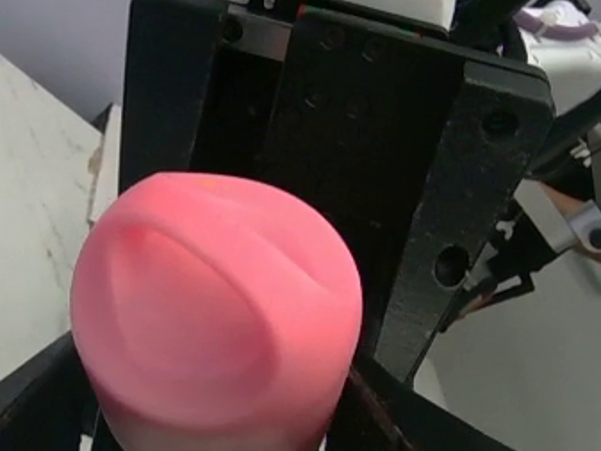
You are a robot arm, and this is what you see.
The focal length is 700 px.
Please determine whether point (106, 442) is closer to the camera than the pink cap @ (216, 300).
no
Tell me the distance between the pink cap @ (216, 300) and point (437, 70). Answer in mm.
92 mm
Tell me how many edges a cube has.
Twelve edges
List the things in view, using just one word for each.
cap, gripper, surface, wall, robot
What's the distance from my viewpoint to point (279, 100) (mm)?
172 mm
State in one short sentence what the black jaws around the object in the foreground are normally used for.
They are used to grip and hold objects.
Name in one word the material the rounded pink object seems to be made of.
plastic
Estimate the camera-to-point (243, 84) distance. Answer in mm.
177 mm
